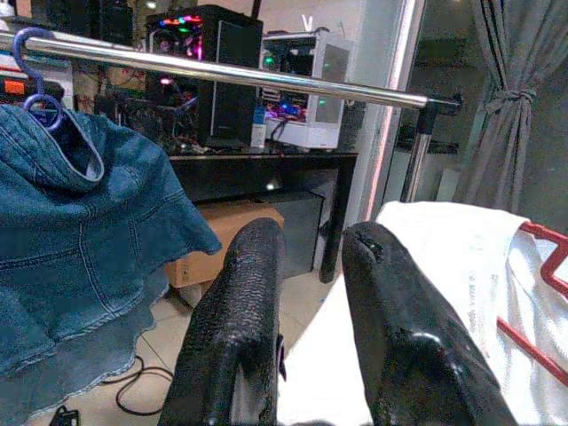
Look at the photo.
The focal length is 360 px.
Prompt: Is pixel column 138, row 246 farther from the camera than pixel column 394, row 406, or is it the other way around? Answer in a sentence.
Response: Checking pixel column 138, row 246 against pixel column 394, row 406, the farther from the camera turns out to be pixel column 138, row 246.

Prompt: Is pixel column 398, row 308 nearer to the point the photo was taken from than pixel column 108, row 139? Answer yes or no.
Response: yes

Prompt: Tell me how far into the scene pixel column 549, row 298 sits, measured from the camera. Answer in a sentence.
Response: The z-distance from the camera to pixel column 549, row 298 is 280 millimeters.

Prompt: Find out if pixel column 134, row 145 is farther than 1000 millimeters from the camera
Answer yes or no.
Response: no

